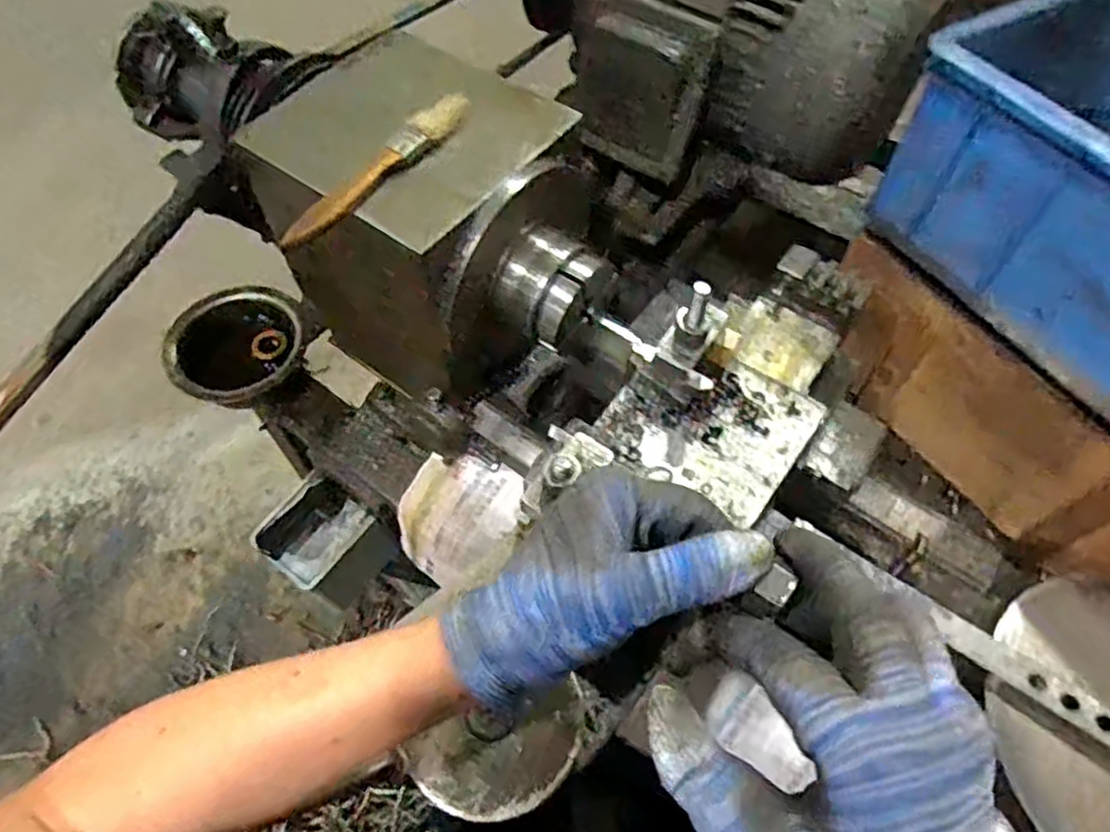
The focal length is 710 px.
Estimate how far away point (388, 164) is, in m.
0.418
